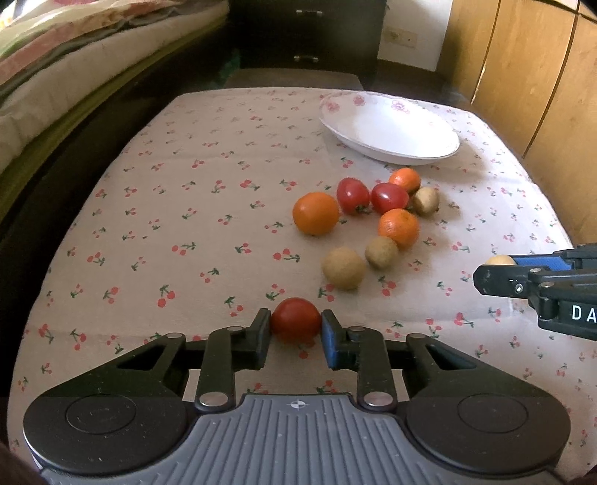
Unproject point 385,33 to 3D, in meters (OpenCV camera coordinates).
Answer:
(0.456, -1.135, 1.071)

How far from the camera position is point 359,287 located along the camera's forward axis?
19.9 centimetres

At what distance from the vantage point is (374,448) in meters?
0.044

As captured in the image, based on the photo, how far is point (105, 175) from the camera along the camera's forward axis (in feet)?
0.854

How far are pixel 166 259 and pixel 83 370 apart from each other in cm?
10.9

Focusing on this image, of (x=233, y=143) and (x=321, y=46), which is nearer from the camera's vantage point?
(x=233, y=143)

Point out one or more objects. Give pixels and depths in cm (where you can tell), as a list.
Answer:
- wooden wardrobe (522,75)
- red tomato (296,319): 14.4 cm

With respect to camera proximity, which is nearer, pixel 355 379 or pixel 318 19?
pixel 355 379

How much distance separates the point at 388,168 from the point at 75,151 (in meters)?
0.360

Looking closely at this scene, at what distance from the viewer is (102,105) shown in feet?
0.890

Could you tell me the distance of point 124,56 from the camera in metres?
0.276

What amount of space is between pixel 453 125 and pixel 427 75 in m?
1.193

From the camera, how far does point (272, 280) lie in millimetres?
199

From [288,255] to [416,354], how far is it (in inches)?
5.64

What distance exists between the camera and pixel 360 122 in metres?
0.349

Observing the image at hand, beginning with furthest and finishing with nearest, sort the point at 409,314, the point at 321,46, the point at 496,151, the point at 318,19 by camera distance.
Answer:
the point at 321,46 → the point at 318,19 → the point at 496,151 → the point at 409,314

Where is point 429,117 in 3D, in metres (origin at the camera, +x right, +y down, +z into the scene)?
(0.193, -0.197, 0.342)

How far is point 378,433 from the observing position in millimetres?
48
